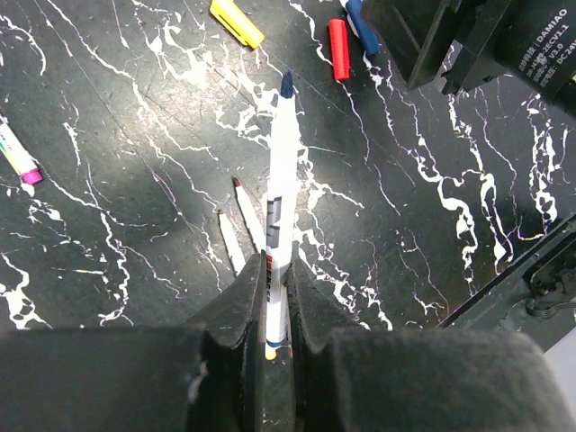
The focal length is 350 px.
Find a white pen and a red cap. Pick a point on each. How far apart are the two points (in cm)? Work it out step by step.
White pen: at (235, 252), depth ~ 27.0 cm
Red cap: at (338, 36), depth ~ 26.1 cm
Offset across the image ~ 17.9 cm
Depth offset = 27.0 - 26.1 = 0.9 cm
Straight-line distance = sqrt(offset across the image**2 + depth offset**2) = sqrt(17.9**2 + 0.9**2) = 17.9 cm
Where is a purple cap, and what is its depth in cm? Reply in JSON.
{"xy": [31, 177], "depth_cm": 21.7}
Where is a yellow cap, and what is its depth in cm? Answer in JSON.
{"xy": [237, 29], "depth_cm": 24.0}
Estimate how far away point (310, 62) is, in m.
0.268
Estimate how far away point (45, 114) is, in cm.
22.0
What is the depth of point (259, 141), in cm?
26.6
